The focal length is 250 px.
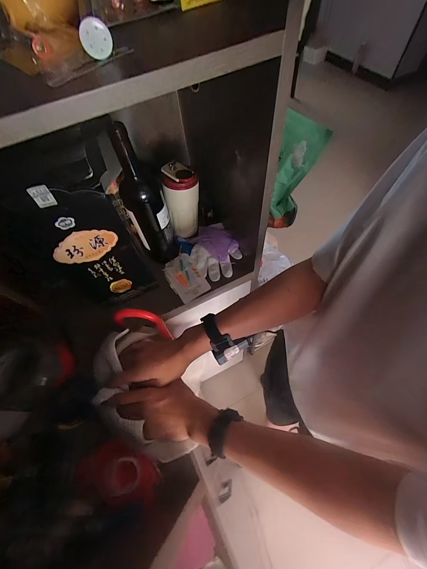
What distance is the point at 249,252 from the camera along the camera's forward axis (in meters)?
0.578

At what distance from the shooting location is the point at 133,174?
1.282ft

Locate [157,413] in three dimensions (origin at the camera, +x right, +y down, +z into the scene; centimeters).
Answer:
(-9.1, 20.9, 39.7)

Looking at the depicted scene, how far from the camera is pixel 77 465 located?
380 mm

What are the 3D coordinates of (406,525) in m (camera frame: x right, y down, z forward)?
(0.171, 0.212, 0.216)

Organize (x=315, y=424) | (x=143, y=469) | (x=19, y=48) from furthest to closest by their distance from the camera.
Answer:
(x=315, y=424), (x=143, y=469), (x=19, y=48)

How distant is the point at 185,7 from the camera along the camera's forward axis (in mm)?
258

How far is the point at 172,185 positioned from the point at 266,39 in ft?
1.017

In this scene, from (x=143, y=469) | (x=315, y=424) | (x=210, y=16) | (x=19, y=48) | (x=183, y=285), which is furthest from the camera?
(x=183, y=285)

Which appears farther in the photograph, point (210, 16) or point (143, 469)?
point (143, 469)

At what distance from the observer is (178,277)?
1.801 feet

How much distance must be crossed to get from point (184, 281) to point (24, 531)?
43.5 cm

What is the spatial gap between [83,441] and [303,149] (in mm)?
560

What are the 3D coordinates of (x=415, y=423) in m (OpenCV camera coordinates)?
(0.213, 0.147, 0.259)

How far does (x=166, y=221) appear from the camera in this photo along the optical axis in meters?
0.487

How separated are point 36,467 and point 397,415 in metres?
0.498

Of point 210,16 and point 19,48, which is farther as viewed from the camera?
point 210,16

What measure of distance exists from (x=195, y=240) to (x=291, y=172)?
0.282 metres

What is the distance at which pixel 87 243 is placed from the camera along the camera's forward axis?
0.373 metres

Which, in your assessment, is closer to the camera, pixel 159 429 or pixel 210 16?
pixel 210 16

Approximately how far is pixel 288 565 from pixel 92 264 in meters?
1.494

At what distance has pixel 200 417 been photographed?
1.292 ft

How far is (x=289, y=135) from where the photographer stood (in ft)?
1.068
